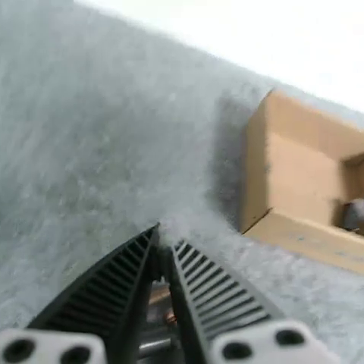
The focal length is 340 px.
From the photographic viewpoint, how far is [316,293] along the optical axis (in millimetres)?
306

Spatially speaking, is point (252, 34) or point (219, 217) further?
point (252, 34)

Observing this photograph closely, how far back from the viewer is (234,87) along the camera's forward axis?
44.3 centimetres

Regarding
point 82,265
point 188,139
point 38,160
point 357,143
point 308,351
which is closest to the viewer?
point 308,351

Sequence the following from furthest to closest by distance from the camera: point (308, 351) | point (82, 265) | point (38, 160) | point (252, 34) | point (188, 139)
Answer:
point (252, 34) → point (188, 139) → point (38, 160) → point (82, 265) → point (308, 351)

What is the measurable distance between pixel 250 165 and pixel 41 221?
0.657 feet

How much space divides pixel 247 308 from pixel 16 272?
0.649 ft

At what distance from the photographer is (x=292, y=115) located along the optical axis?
15.05 inches

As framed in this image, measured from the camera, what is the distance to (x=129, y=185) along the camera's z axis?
305 mm

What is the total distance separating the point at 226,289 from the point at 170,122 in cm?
29.0

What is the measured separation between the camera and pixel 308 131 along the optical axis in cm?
39.8

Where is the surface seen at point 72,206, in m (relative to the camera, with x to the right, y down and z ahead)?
(-0.088, 0.019, 0.274)

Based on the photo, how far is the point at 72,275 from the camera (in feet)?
0.80

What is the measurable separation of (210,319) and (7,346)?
45 millimetres

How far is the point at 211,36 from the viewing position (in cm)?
44.5

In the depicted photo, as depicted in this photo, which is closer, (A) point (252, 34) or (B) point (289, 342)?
(B) point (289, 342)

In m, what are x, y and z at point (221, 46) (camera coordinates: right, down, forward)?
(0.053, -0.180, 0.456)

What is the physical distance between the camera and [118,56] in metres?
0.40

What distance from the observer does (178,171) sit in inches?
13.10

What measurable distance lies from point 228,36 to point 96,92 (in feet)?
0.65

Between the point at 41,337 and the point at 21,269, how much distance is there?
0.602 feet

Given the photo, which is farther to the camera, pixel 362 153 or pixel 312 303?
pixel 362 153

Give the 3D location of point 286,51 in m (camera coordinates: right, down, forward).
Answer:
(0.139, -0.173, 0.456)
